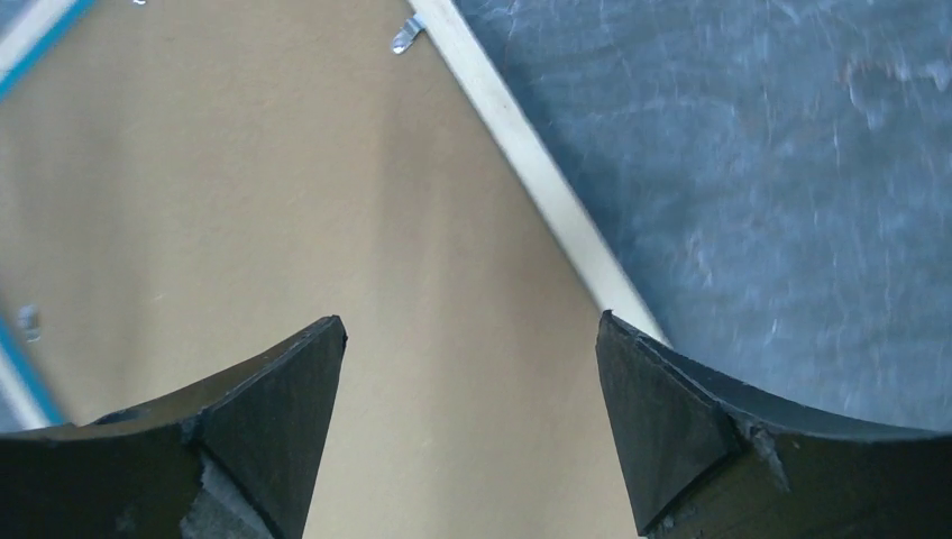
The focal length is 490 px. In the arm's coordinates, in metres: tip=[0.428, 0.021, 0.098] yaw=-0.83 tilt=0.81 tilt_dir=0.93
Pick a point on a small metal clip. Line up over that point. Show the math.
Small metal clip: at (414, 27)
Going straight down, the gripper lands at: (505, 290)
Error right in the image ≈ -0.042 m
Error up in the image ≈ 0.121 m
Image right, in the arm's axes = (cos(yaw), sin(yaw)) = (cos(-0.83), sin(-0.83)) = (0.675, -0.738)
Image up, in the arm's axes = (-sin(yaw), cos(yaw)) = (0.738, 0.675)
Move = error right · image right + error up · image up = -0.042 · (0.675, -0.738) + 0.121 · (0.738, 0.675) = (0.061, 0.113) m
New position = tip + move = (0.428, 0.021) + (0.061, 0.113) = (0.489, 0.134) m
Distance to move = √(0.061² + 0.113²) = 0.128 m
Lined up to begin with (within 0.02 m)? 0.128 ≥ 0.02, so no
